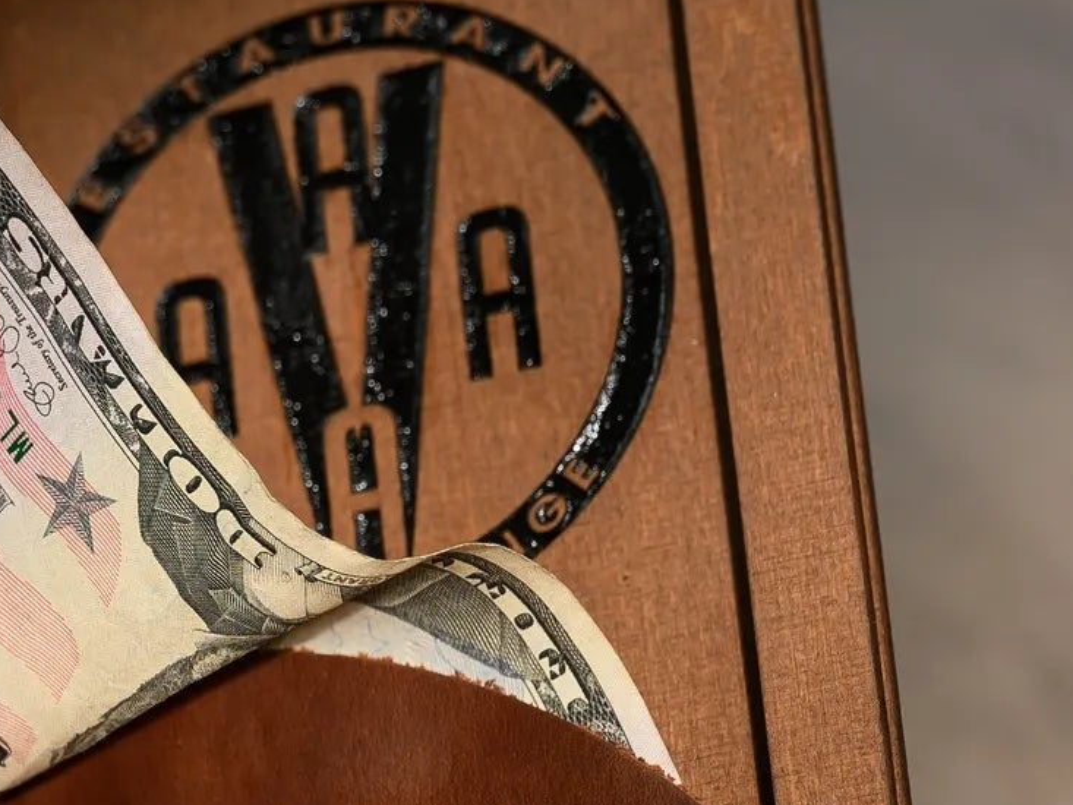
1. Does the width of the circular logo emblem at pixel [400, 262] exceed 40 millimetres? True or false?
true
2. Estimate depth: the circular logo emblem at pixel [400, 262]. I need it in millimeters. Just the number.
657
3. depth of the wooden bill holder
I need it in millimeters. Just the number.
656
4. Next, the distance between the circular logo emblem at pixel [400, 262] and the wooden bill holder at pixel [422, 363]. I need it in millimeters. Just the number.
14
